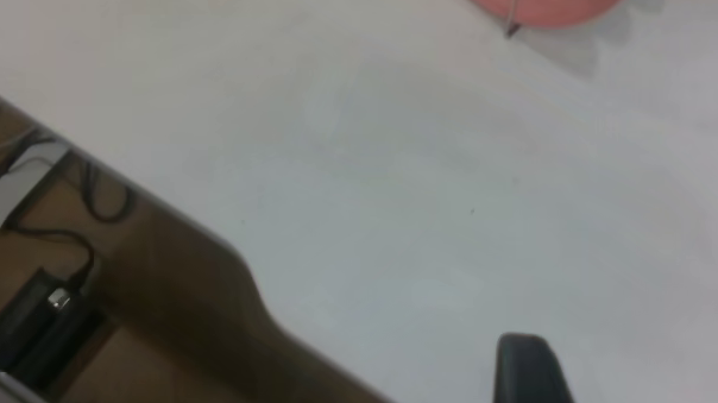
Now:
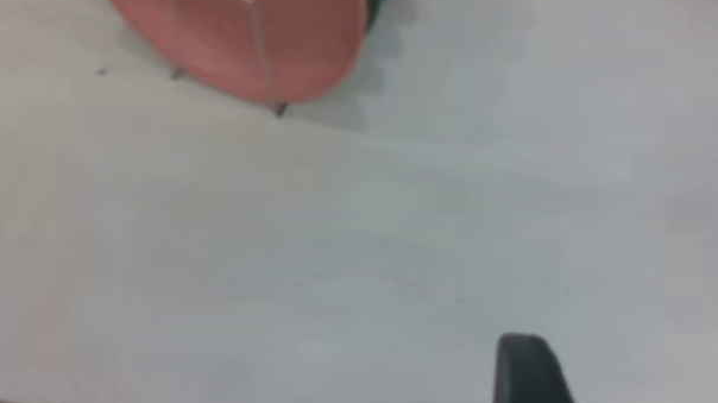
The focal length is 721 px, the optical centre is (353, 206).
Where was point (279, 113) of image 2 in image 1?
[510, 33]
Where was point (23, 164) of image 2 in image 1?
[256, 1]
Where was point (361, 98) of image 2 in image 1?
[600, 44]
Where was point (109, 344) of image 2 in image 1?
[280, 195]
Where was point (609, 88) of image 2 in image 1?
out of view
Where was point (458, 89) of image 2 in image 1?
[707, 70]
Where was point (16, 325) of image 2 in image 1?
[207, 146]
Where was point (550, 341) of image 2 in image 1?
[704, 362]
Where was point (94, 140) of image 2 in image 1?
[326, 0]
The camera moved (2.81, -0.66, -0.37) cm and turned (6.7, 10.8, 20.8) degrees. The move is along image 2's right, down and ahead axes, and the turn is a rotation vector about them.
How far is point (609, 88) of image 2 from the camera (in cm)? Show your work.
Match in image 1: out of view, so can't triangulate
Depth by eye: about 55.7 cm
